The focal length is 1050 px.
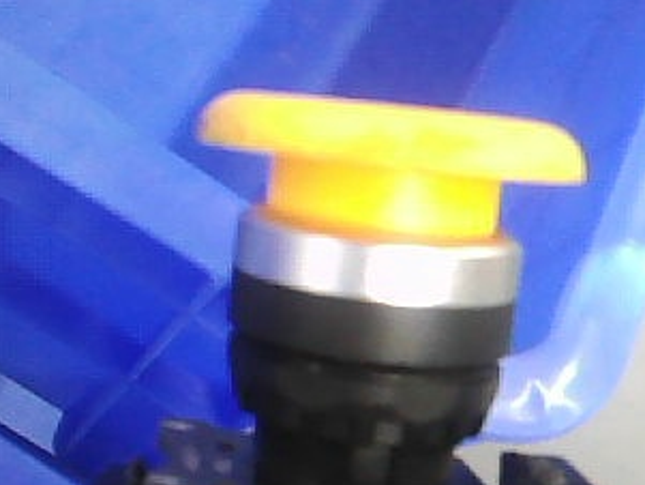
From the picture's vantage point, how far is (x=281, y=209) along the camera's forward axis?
10.8 centimetres

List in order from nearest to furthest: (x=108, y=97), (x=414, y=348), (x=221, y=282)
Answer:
(x=414, y=348) < (x=221, y=282) < (x=108, y=97)

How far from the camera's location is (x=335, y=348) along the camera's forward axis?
10.1 centimetres

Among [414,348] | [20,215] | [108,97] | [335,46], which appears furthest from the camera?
[335,46]

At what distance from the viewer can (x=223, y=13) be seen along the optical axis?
0.389m

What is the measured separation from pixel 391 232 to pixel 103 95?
0.270m

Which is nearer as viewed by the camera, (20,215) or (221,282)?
(221,282)

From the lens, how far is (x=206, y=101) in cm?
37.1

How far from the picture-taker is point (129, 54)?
1.199 ft

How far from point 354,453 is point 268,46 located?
303mm

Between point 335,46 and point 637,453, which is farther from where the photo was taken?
point 637,453

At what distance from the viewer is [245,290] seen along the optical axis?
0.350ft

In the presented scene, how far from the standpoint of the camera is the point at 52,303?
225 mm

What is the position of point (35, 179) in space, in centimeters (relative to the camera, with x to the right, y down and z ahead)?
(-4.9, -1.1, 17.9)

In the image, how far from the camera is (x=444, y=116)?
101 mm

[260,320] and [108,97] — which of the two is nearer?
[260,320]

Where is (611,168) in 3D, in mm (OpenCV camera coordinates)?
(58, -15, 213)

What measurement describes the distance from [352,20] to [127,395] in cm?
21.4

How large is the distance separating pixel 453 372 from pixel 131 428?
0.170 meters

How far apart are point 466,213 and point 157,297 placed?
103mm

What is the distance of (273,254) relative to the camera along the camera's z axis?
104 mm

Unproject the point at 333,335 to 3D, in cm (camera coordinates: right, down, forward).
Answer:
(0.1, 0.9, 10.1)

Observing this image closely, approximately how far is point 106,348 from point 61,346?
1.8 centimetres
